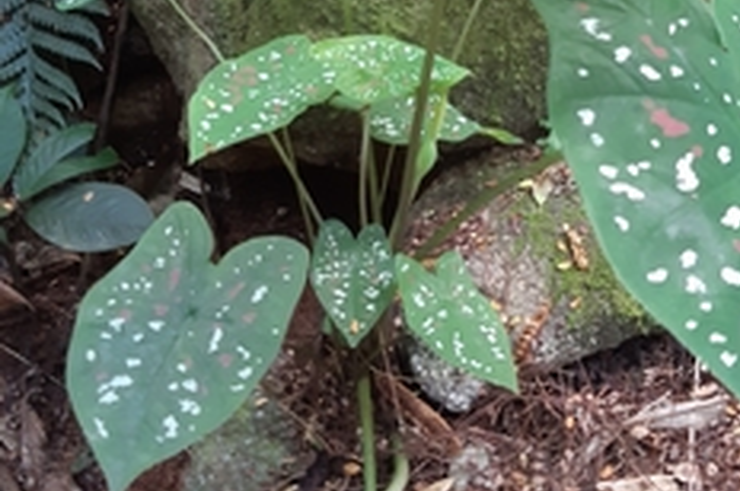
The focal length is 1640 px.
narrower than 30 cm, the gray rock at x=524, y=266? (yes/no)
yes
What's the z-distance of the leaf stem at x=432, y=43 from the camera in cm?
89.2 cm
Which one is more in the foreground, the gray rock at x=524, y=266 or the small leaf at x=177, y=339?
the small leaf
